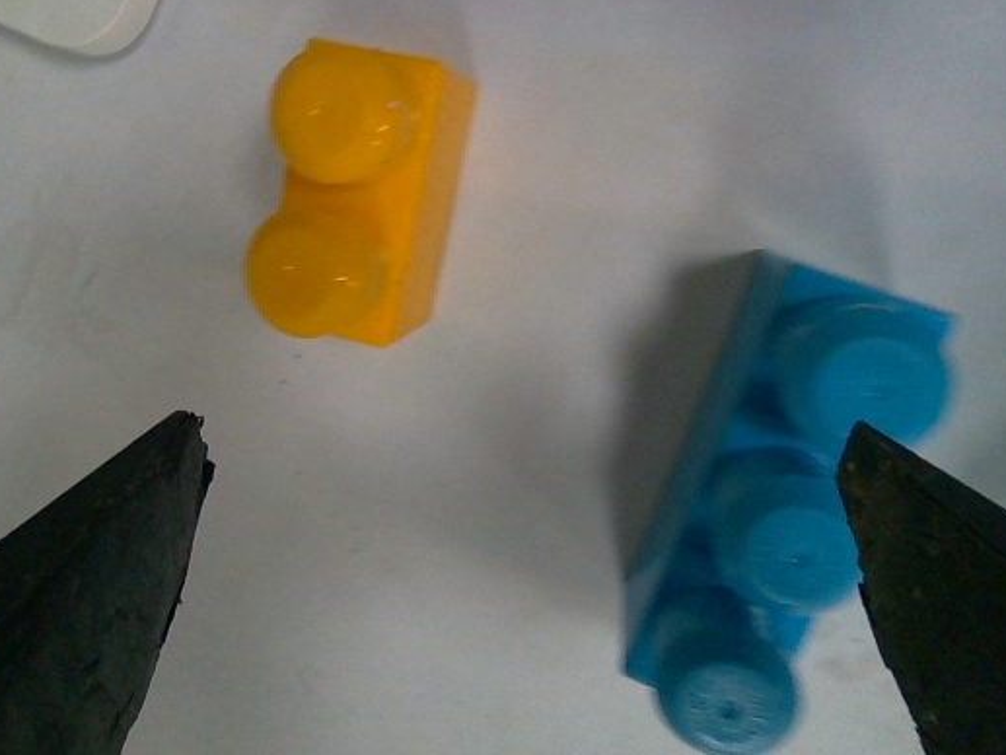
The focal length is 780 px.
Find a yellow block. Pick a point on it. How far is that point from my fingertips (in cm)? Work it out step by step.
Where the fingertips would meet: at (519, 440), depth ≈ 10.2 cm
Yellow block: at (370, 123), depth ≈ 16.4 cm
Ahead = object depth − fingertip depth = 16.4 − 10.2 = 6.2 cm
Right of the fingertips ≈ -2.5 cm
Down from the fingertips ≈ -5.5 cm
Distance = √(ahead² + right² + down²) = √(6.2² + (-2.5)² + (-5.5)²) = 8.7 cm
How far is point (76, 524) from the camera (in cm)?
7.6
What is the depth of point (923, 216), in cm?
18.5
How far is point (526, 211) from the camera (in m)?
0.210
